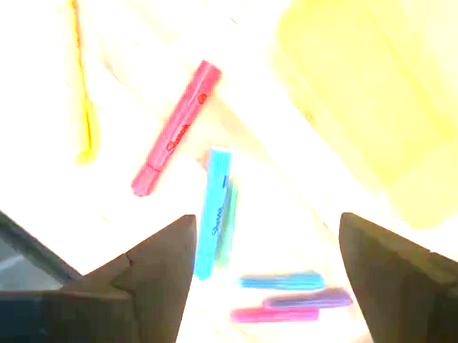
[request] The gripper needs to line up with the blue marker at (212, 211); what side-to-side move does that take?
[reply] 3.5 centimetres to the left
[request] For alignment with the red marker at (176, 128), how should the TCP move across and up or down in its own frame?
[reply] 6.1 centimetres to the left, 0.4 centimetres up
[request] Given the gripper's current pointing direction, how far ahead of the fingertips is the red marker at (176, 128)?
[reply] 14.1 centimetres
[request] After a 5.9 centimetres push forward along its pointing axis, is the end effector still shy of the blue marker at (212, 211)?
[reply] yes
